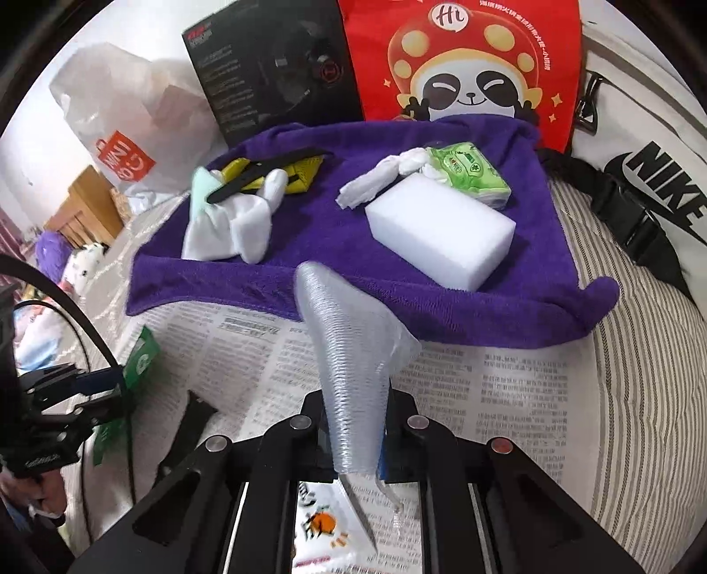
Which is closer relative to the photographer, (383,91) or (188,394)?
(188,394)

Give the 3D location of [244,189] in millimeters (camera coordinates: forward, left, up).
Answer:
(198, 94, 92)

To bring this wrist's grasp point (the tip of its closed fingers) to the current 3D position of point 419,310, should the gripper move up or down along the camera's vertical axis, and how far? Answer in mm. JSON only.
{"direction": "up", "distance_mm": 32}

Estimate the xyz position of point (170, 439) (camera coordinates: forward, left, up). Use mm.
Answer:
(131, 125, -93)

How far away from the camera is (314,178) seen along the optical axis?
24.8 cm

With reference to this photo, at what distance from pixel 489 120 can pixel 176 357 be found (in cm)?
33.4

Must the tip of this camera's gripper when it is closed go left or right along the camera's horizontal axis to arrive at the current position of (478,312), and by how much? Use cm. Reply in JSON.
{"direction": "right", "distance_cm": 5.3}

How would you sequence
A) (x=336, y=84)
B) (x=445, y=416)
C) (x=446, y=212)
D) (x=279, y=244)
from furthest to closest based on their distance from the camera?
(x=336, y=84), (x=279, y=244), (x=446, y=212), (x=445, y=416)

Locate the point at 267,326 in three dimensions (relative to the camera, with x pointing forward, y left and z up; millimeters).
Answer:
(168, 59, -17)

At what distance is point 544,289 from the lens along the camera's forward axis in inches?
4.45

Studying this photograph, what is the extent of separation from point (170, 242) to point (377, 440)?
9.81 inches

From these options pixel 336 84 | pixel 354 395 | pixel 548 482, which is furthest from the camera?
pixel 336 84

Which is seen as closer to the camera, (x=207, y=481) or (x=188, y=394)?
(x=207, y=481)

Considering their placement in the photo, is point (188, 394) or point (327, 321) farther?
point (188, 394)

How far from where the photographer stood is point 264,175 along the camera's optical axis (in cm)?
20.0

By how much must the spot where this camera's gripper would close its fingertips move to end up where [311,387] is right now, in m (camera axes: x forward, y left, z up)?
(0.011, 0.026, -0.010)

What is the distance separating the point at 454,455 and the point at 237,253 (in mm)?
202

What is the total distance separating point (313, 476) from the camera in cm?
6.9

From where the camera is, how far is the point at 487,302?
4.32 inches

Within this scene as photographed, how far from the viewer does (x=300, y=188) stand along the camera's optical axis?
0.23 meters

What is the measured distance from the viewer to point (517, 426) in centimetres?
10.7

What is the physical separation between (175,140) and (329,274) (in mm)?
351

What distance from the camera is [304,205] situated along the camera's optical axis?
0.737 feet

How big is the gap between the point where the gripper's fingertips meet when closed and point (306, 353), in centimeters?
3.8

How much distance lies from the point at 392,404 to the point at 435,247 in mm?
84

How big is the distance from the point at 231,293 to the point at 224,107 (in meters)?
0.28

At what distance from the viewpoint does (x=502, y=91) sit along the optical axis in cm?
17.1
